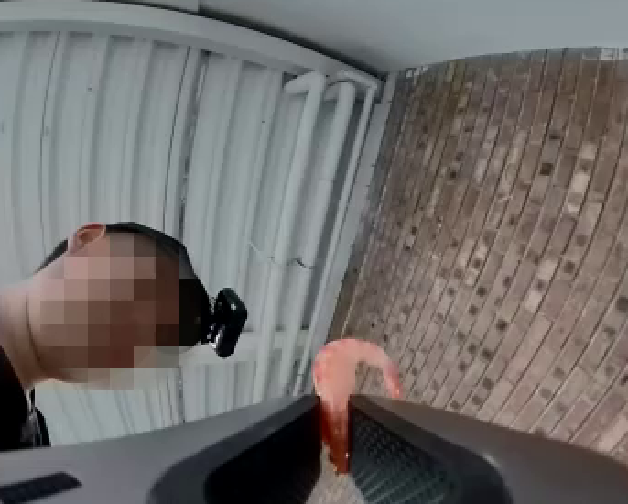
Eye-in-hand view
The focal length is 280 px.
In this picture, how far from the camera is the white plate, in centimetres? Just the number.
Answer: Not found
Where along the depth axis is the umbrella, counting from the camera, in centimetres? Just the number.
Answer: Not visible
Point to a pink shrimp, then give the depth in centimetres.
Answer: [343, 380], 11 cm
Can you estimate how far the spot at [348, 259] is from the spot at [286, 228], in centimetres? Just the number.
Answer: 47
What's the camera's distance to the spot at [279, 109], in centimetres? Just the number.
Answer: 153
